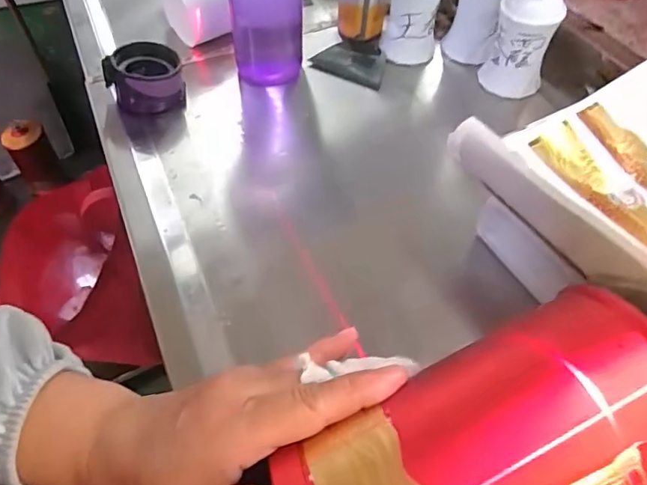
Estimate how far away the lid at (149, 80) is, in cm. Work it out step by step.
Edge pixels: (104, 79), (183, 79)
Physical size ≈ 8.0 cm
Apparent size = 183 - 104 = 79 px
Focal length ≈ 520 px
Distance from the camera = focal length · physical size / apparent size = 520 · 8.0 / 79 = 52.7 cm
